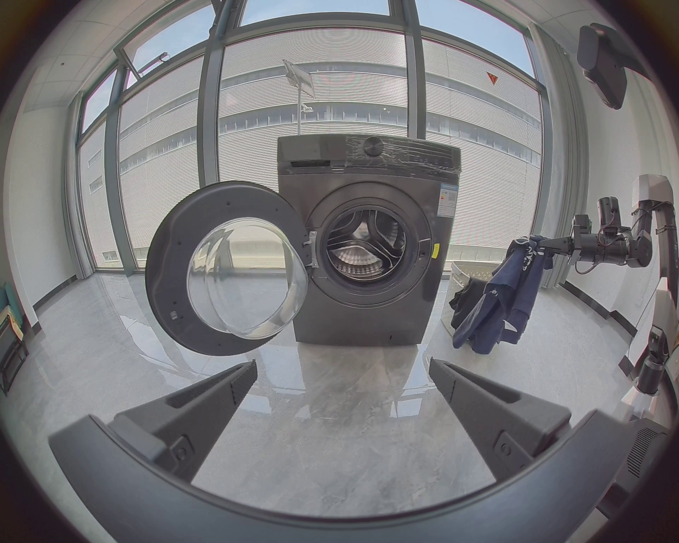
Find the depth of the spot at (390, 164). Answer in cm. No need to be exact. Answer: Its depth is about 49 centimeters.
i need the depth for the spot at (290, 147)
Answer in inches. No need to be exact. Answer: It's about 19 inches away.
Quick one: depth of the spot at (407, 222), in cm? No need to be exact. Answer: I'd estimate 58 centimeters.
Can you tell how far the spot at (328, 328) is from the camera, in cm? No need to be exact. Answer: The depth is 77 centimeters.
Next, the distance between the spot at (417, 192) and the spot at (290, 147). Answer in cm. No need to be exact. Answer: I'd say 42 centimeters.
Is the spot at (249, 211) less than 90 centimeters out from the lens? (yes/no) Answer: yes
